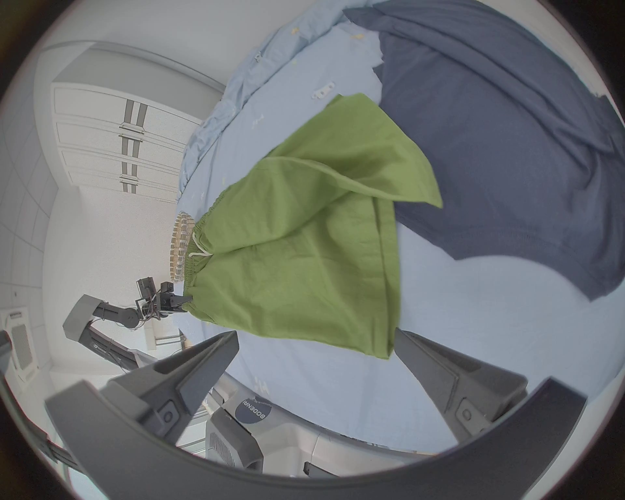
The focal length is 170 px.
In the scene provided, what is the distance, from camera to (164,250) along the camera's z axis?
7.845 ft

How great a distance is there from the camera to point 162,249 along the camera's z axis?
2360 millimetres

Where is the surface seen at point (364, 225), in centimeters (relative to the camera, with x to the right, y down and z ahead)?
(5.6, -2.7, 17.2)

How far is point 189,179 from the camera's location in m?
0.904

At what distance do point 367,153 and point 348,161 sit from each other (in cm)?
2.2

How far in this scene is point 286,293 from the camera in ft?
0.758

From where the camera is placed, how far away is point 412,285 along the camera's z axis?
145 millimetres

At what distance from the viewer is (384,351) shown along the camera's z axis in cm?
14.3

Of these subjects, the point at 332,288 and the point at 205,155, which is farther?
the point at 205,155

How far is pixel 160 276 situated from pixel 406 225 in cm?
357.6

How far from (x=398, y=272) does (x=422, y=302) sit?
3.6 centimetres

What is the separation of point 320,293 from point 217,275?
25.1cm

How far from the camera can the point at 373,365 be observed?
0.512 ft

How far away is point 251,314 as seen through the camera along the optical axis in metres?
0.261

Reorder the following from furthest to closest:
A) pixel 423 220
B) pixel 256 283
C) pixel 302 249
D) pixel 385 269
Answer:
pixel 256 283 > pixel 302 249 > pixel 385 269 > pixel 423 220

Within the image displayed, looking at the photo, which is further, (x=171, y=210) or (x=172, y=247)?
(x=171, y=210)

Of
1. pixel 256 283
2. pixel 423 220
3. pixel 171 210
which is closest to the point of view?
pixel 423 220

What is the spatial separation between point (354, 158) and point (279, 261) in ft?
0.553

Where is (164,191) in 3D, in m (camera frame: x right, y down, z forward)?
(-1.872, -0.753, 1.655)

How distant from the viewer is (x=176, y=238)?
0.627 metres

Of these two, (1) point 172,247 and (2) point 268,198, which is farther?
(1) point 172,247

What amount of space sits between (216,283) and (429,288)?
373 millimetres

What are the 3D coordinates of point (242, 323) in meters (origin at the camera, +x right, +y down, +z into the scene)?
(-0.121, 0.127, 0.270)
